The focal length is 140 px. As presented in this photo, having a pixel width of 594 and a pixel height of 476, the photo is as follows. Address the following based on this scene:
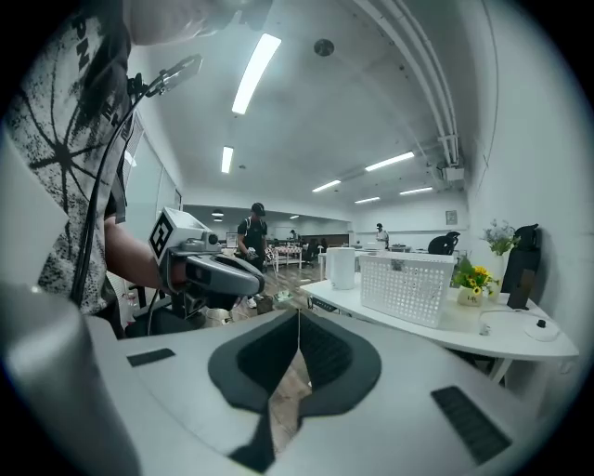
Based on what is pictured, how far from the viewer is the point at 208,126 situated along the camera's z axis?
2.49m

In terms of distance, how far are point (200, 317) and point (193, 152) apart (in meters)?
4.42

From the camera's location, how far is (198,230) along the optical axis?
0.19 meters

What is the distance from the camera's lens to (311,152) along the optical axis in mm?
3597

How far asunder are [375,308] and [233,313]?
6.380 ft

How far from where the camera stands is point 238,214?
531.5 centimetres

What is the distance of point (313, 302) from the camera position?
682mm

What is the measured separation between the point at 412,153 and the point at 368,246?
2.67 metres

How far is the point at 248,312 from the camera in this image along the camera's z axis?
5.956 ft

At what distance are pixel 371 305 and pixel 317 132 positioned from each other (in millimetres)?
3690

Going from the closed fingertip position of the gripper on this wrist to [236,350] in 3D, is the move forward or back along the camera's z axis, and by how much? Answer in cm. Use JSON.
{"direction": "back", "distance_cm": 5.9}

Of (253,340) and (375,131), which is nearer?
(253,340)

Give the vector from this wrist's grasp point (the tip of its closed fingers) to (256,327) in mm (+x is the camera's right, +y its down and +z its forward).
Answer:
(-18, 0, -34)

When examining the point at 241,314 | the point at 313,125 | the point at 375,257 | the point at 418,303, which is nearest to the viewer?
the point at 418,303

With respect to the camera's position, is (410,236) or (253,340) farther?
(410,236)

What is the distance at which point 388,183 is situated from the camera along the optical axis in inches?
181.57

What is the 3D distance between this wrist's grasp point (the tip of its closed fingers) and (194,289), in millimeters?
157

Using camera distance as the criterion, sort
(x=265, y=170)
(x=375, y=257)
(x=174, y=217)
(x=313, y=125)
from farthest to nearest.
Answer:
(x=265, y=170) > (x=313, y=125) > (x=375, y=257) > (x=174, y=217)

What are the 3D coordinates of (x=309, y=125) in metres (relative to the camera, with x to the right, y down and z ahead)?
(0.250, -2.569, 2.702)

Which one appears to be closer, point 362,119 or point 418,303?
point 418,303

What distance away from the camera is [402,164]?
3380mm

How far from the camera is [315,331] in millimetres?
83

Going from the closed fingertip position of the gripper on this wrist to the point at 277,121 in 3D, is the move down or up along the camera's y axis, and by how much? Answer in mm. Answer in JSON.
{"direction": "up", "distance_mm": 2674}

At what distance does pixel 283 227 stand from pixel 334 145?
3364mm

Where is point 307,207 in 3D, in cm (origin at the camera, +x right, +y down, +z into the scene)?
(35.5, -119.4, 538.4)

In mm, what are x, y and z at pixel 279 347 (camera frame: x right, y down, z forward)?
(-12, 71, 78)

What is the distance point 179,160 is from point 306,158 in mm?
3895
